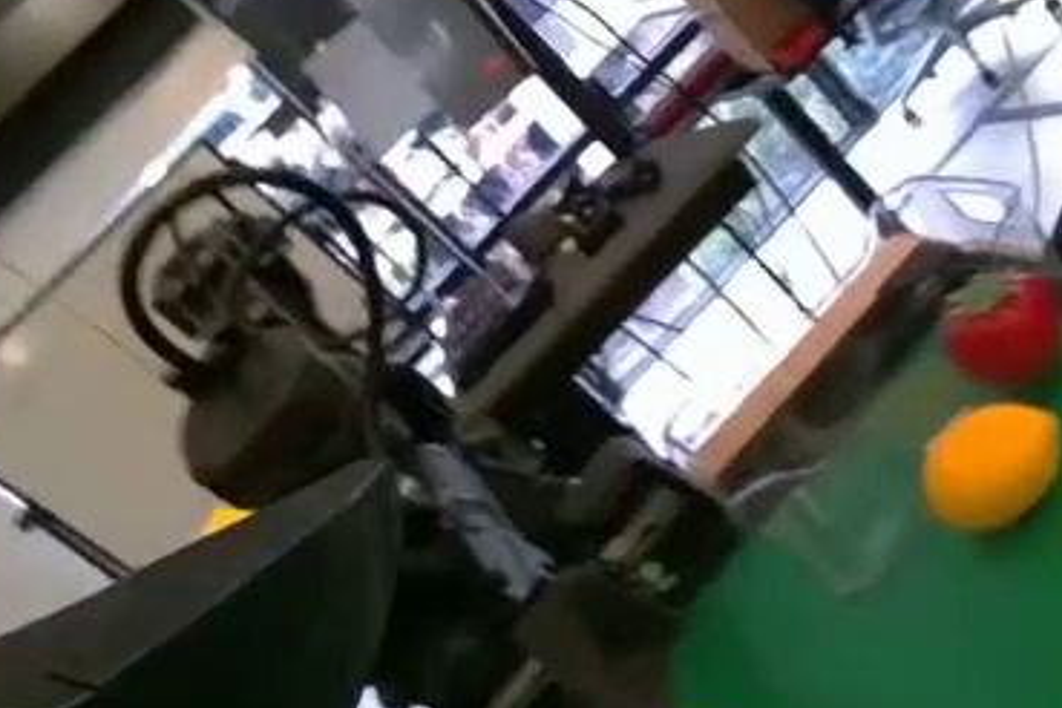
Input: Suppose the picture is drawn on a screen starting at its top row. Which shows up first, the red tomato-like fruit located at (1005, 320) or the yellow plastic lemon located at (991, 453)?
Output: The red tomato-like fruit
Input: With y measured upward from the image's bottom edge, which of the yellow plastic lemon located at (991, 453) or the red tomato-like fruit located at (1005, 320) comes first when sorting by y descending?
Output: The red tomato-like fruit
